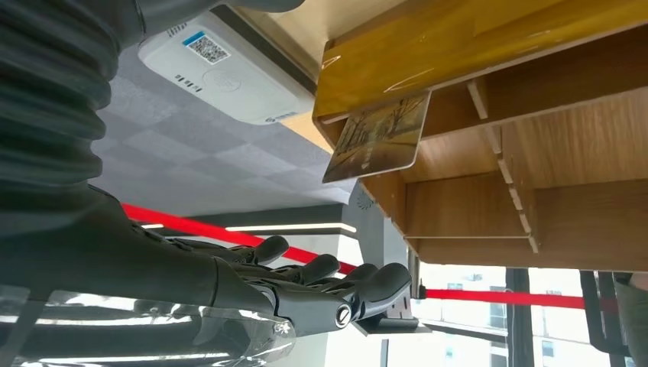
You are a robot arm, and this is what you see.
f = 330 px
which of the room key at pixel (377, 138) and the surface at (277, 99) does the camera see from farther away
surface at (277, 99)

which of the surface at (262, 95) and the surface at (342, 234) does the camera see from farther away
surface at (342, 234)

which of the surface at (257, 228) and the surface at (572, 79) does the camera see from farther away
surface at (257, 228)

